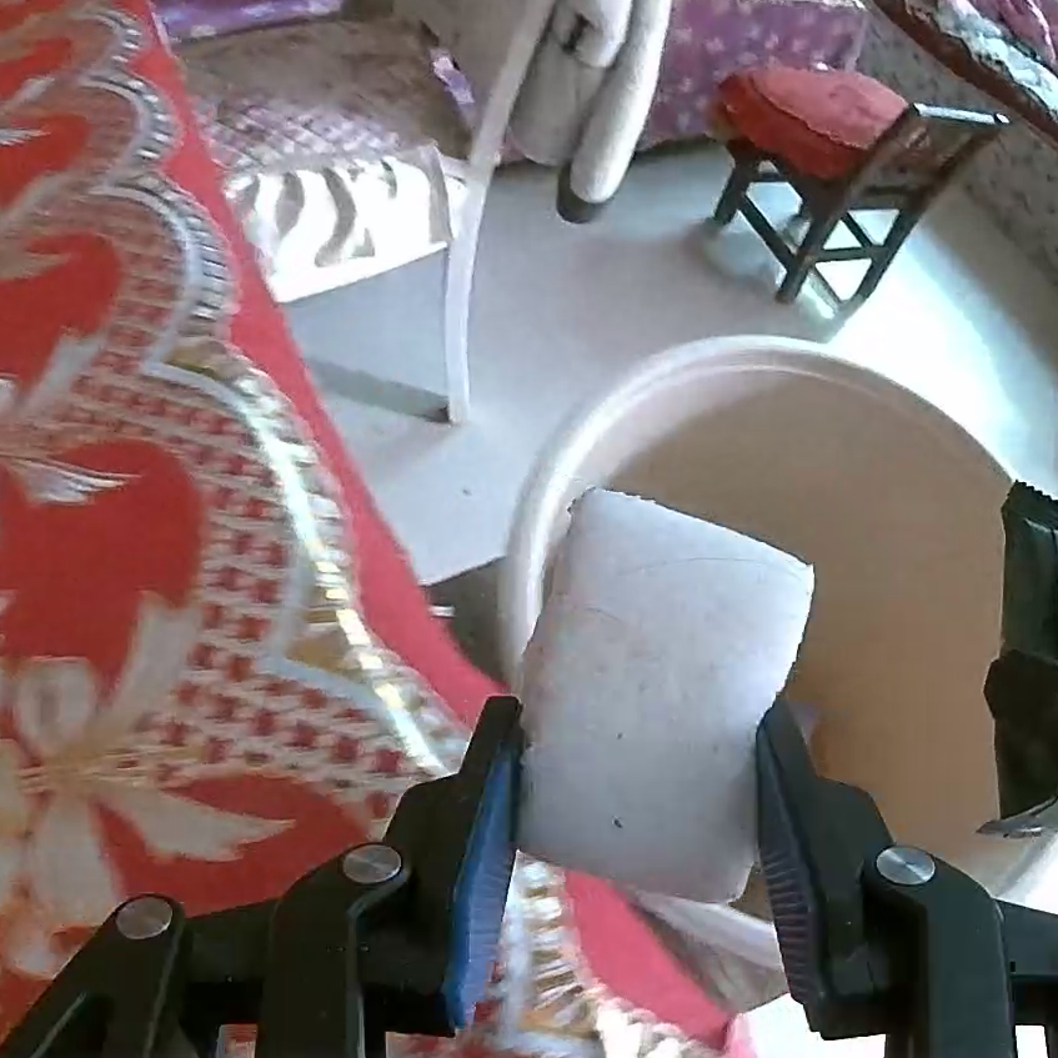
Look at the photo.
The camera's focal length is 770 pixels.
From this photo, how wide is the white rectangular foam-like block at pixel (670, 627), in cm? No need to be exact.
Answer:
4 cm
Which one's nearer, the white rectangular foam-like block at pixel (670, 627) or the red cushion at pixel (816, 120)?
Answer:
The white rectangular foam-like block
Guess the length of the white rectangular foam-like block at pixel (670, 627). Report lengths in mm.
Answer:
55 mm
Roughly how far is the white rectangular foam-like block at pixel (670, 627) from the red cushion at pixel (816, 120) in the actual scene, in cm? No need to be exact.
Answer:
131 cm
